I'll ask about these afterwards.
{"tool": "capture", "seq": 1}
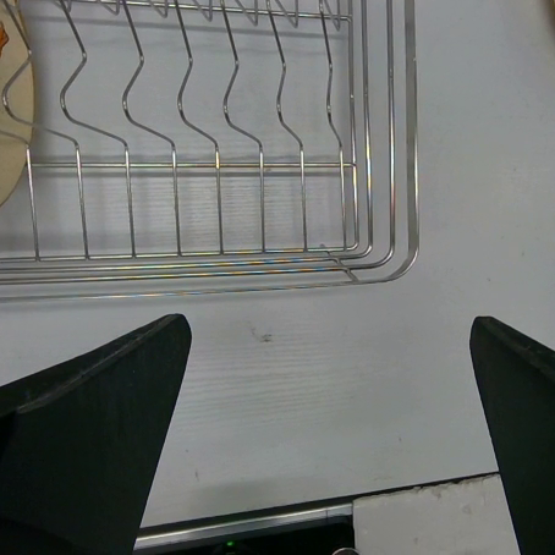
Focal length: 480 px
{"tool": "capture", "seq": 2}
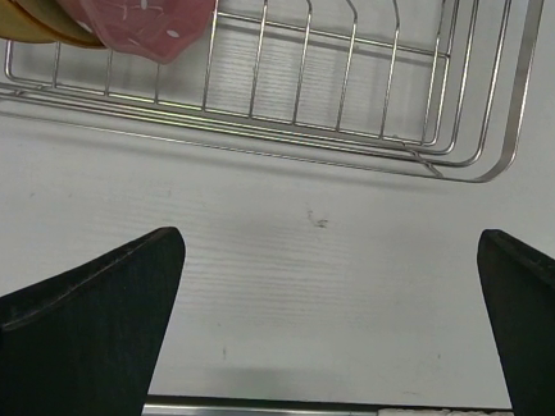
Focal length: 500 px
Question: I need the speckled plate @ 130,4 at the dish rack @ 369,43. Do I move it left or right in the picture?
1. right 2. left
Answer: 1

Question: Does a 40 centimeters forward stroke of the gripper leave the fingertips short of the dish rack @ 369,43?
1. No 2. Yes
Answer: 1

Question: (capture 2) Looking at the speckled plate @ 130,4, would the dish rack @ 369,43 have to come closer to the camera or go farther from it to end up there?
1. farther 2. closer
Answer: 2

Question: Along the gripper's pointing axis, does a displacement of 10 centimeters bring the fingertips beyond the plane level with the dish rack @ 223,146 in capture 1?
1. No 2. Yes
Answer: 1

